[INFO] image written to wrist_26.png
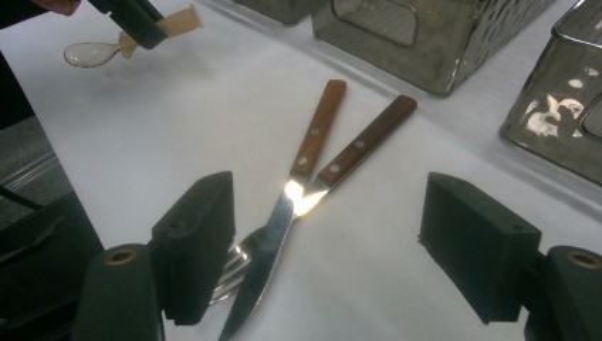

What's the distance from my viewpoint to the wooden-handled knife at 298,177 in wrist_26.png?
20.4 cm.
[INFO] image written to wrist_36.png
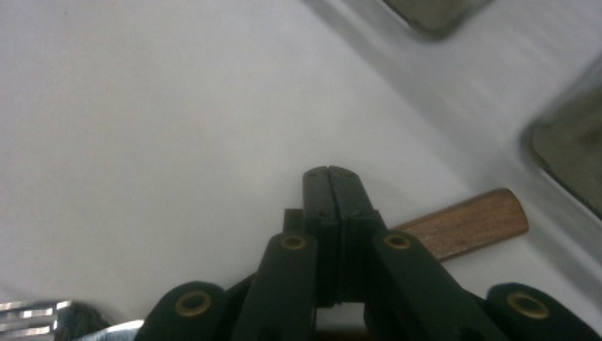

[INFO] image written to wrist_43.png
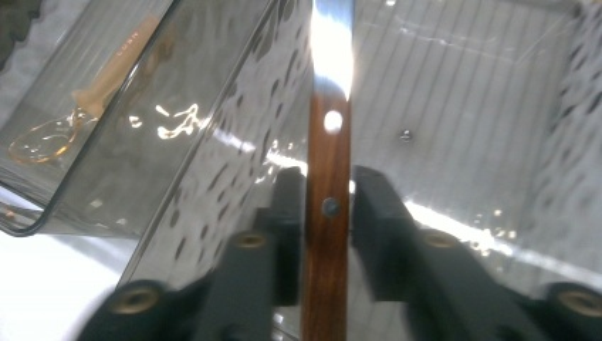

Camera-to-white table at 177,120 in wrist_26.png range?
26.0 cm.
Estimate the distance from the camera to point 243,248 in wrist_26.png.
18.3 cm.
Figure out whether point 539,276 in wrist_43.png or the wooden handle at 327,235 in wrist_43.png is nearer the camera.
The wooden handle at 327,235 in wrist_43.png.
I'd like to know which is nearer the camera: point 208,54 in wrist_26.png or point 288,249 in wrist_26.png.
Point 288,249 in wrist_26.png.
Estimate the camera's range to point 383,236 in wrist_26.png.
18.1 cm.
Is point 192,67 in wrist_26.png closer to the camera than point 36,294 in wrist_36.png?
No.
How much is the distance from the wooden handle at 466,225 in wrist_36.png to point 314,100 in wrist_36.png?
7.1 cm.
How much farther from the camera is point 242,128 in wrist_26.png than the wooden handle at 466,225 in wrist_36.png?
14.2 cm.
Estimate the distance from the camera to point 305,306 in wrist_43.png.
8.5 cm.
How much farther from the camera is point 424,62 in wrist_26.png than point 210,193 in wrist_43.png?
8.7 cm.
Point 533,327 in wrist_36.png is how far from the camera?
4.9 cm.
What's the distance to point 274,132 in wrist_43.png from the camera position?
19.0 cm.
